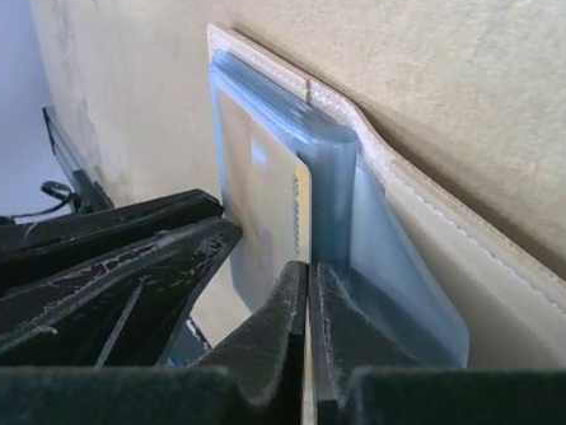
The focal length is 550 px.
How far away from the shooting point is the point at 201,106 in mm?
229

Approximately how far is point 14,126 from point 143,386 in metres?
0.759

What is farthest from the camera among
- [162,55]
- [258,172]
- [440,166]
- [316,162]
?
[162,55]

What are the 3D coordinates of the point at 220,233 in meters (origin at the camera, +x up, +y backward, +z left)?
(-0.007, -0.184, 0.020)

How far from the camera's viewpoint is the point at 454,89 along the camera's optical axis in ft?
0.344

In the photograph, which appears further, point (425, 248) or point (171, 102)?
point (171, 102)

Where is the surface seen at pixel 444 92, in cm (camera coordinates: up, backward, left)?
(2.4, -10.7, -3.2)

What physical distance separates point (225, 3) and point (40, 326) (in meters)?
0.114

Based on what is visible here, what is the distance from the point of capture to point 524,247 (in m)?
0.099

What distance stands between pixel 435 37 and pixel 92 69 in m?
0.355

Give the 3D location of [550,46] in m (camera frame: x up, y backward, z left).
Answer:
(0.026, -0.084, -0.042)

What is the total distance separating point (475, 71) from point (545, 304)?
4.4cm

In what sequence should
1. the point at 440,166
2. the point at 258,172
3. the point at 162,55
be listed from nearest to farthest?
the point at 440,166
the point at 258,172
the point at 162,55

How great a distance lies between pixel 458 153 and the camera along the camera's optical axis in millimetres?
108

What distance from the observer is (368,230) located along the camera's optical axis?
13.6cm

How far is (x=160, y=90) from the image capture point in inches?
10.79

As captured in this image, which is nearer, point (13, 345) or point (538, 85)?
point (538, 85)

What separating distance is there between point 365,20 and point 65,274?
0.110m

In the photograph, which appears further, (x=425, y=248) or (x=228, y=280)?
(x=228, y=280)

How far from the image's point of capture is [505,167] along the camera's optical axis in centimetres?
9.9

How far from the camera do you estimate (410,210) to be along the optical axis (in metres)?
0.120

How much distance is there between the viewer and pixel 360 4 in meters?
0.123

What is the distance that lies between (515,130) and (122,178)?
1.187 feet
